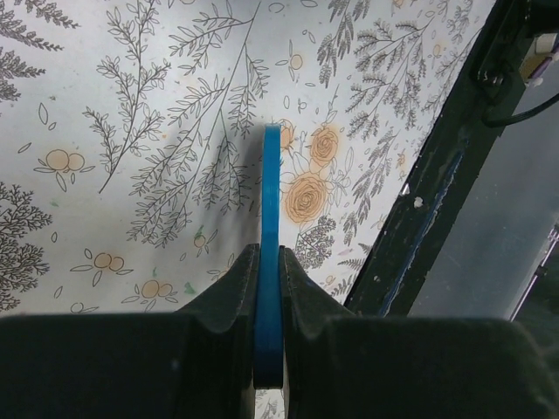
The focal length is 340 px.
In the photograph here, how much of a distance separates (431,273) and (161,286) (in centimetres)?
33.7

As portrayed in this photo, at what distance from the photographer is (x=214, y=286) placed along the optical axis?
0.320 feet

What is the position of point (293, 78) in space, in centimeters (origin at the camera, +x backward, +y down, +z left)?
(-22.3, -8.7, -1.4)

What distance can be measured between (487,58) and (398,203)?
0.163 m

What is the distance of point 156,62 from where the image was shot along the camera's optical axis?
176mm

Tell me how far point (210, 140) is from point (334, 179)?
0.364 feet

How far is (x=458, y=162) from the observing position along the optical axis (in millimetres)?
371

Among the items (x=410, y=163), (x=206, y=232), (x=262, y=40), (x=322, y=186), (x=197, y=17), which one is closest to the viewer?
(x=197, y=17)

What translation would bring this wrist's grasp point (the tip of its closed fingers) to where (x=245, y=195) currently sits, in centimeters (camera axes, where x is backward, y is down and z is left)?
(-8.4, -3.0, 1.7)

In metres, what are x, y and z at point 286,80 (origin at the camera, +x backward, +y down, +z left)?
(-0.221, -0.085, -0.009)

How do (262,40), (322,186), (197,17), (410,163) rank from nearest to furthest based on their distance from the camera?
(197,17), (262,40), (322,186), (410,163)

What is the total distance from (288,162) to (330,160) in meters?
0.040

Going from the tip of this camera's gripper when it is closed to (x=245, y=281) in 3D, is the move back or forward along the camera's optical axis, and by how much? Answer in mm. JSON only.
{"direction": "back", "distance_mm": 48}

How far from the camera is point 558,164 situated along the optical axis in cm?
53.9

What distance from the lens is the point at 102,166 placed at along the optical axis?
178mm

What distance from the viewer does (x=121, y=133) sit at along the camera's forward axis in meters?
0.178

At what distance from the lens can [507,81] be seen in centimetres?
36.0

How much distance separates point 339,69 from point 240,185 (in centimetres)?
10.8

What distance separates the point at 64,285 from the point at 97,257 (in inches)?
0.90

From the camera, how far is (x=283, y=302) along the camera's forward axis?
9.2 cm

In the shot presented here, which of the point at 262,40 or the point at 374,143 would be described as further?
the point at 374,143

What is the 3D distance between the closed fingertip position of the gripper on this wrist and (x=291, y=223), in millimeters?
117

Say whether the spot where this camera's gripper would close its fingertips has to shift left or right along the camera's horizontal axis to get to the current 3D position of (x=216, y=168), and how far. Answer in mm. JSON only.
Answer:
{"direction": "left", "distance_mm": 34}

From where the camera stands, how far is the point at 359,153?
0.280m

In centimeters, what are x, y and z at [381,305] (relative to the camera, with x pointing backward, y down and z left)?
(-38.3, 10.5, -12.2)

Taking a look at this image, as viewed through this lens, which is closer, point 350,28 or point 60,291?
point 60,291

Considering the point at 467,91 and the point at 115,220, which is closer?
the point at 115,220
